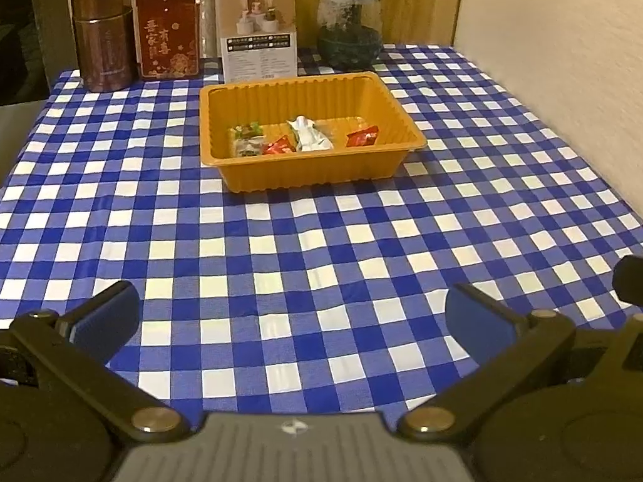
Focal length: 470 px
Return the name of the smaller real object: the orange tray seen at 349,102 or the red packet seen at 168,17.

The red packet.

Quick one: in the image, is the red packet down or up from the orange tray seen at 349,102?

Up.

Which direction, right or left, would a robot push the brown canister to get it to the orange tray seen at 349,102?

Right.

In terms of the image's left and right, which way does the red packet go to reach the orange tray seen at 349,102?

Right.

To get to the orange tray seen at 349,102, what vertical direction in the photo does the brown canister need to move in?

Down.

